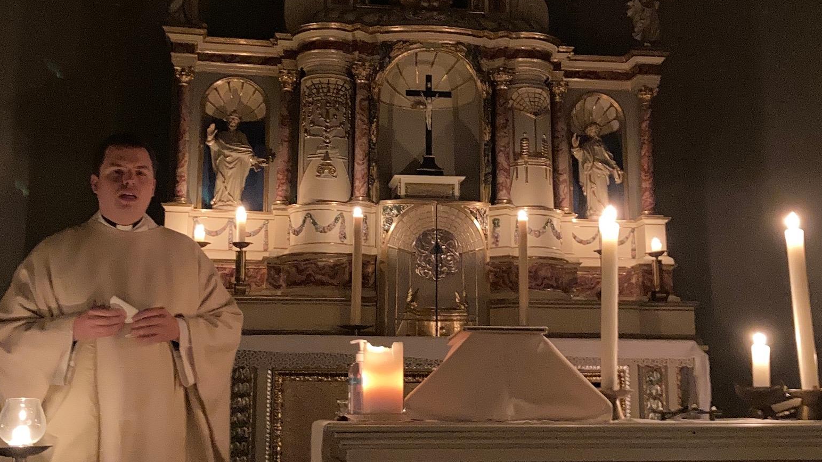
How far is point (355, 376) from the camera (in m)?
2.326
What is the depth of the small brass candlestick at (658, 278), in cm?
673.8
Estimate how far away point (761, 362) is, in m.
2.820
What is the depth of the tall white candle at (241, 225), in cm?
654.3
